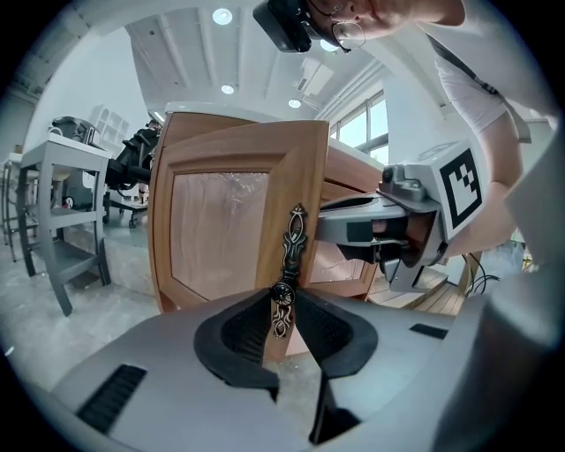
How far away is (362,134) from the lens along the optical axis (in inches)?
144.72

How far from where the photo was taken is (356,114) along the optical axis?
3.91 m

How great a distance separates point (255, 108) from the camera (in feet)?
17.72

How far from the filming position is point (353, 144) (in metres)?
4.12

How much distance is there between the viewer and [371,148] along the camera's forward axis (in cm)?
333.5

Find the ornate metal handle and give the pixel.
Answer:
[290, 252]

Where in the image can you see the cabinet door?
[222,233]

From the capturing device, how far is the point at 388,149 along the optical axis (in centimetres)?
246.5

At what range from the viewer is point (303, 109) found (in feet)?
18.66
